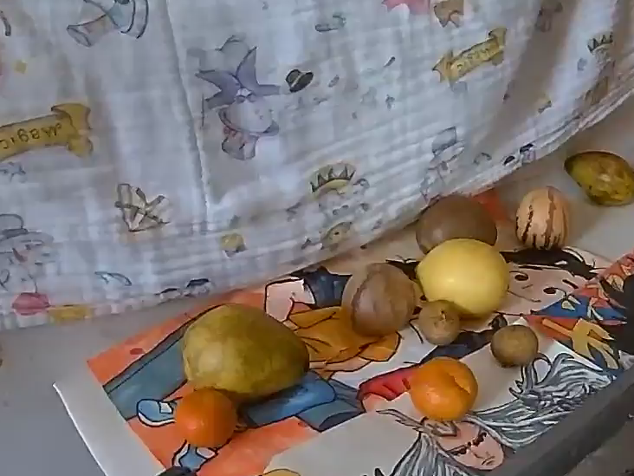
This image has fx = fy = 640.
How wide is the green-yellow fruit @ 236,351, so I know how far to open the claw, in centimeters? approximately 5.1 centimeters
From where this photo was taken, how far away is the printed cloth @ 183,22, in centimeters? approximately 31.5 centimeters
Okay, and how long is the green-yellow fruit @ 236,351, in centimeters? approximately 7.1 centimeters
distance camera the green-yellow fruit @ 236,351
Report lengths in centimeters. approximately 33.9 centimeters
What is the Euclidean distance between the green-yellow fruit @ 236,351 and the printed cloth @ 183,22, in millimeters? approximately 186 millimeters
